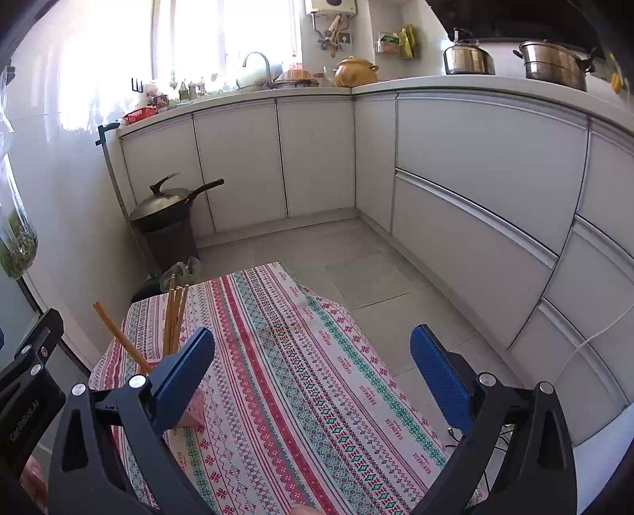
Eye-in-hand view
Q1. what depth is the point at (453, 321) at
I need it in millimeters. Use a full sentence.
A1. From the lens, the point at (453, 321) is about 749 mm away.

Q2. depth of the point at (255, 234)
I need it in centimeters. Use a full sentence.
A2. The camera sees the point at (255, 234) at a depth of 131.9 cm.

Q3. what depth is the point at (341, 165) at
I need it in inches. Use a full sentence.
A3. From the viewpoint of this photo, the point at (341, 165) is 48.9 in away.

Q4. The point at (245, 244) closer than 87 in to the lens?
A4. Yes.

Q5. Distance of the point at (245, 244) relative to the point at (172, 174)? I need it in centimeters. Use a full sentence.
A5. The distance separating the point at (172, 174) and the point at (245, 244) is roughly 55.0 cm.

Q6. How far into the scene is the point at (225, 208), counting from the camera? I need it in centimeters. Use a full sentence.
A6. The z-distance from the camera to the point at (225, 208) is 118.8 cm.

